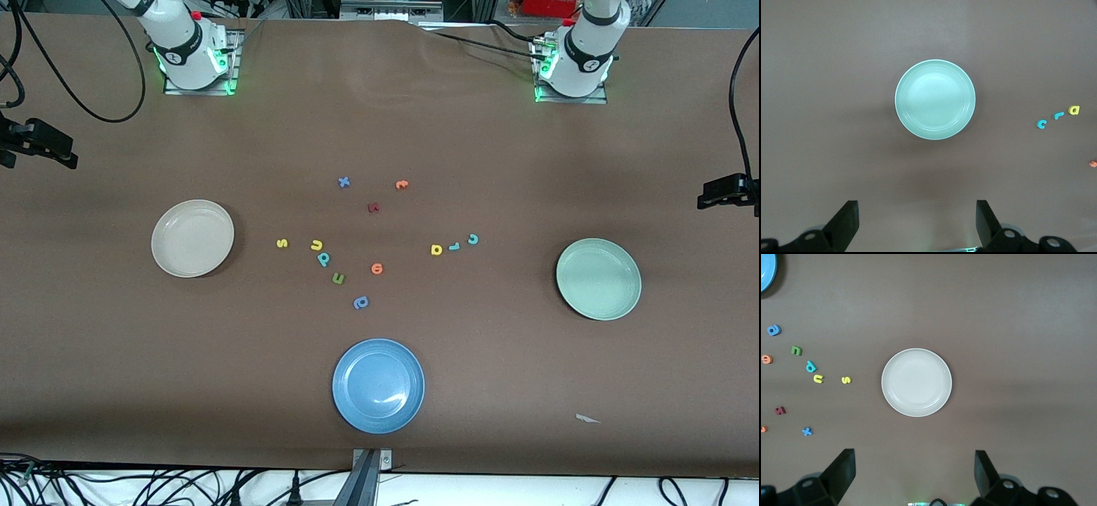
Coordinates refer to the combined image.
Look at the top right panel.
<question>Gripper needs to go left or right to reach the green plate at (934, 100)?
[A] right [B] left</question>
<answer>[A] right</answer>
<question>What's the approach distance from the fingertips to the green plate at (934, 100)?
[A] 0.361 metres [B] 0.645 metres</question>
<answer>[A] 0.361 metres</answer>
